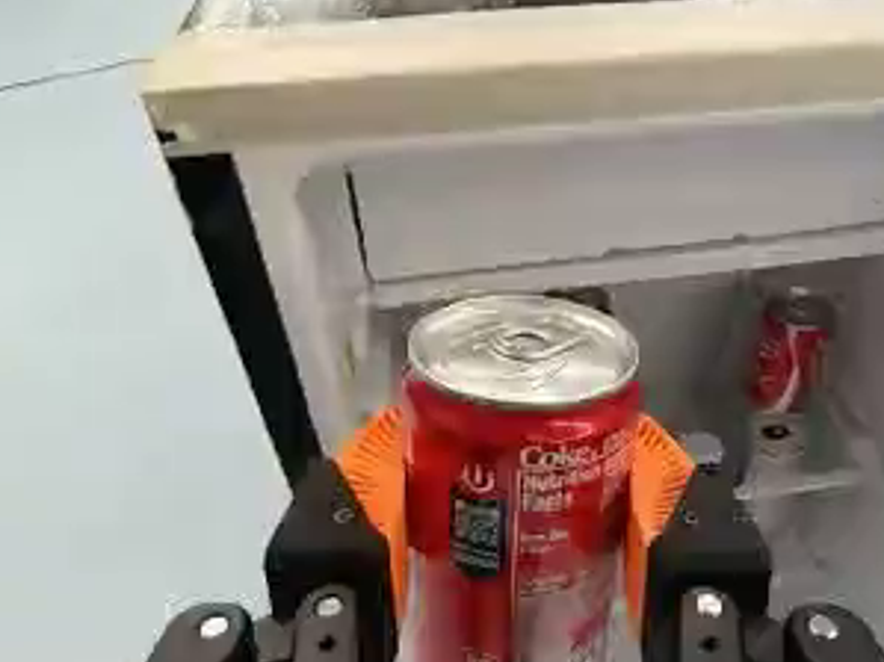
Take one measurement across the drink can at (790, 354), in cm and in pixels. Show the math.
Actual span ≈ 11.5 cm
Edges: (781, 412), (802, 287)
Apparent span = √((802 - 781)² + (412 - 287)²) = 127 px
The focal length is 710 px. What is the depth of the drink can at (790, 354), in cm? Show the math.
Depth = focal length · actual span / apparent span = 710 · 11.5 / 127 = 64.3 cm
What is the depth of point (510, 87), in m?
0.23
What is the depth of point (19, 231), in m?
1.52
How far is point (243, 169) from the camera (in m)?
0.24
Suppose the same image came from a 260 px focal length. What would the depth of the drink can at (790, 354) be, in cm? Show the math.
Depth = focal length · actual span / apparent span = 260 · 11.5 / 127 = 23.5 cm
